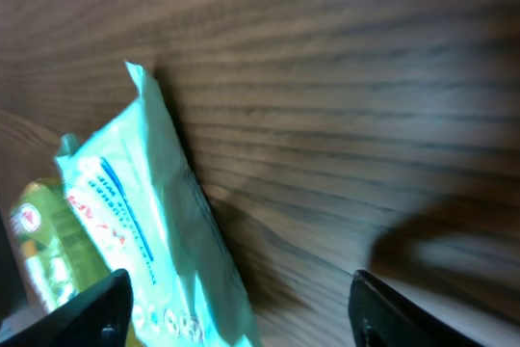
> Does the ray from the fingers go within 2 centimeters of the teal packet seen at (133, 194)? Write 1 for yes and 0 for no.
0
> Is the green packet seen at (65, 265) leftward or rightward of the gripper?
Left
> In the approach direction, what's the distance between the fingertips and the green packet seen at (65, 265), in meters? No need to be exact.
0.05 meters
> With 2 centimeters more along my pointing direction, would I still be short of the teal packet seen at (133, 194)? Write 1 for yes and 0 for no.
1
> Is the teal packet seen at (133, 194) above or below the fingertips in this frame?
Above
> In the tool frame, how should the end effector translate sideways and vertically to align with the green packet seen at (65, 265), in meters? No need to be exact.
Left 0.09 meters / down 0.04 meters
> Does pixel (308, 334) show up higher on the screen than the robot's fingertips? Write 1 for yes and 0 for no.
0
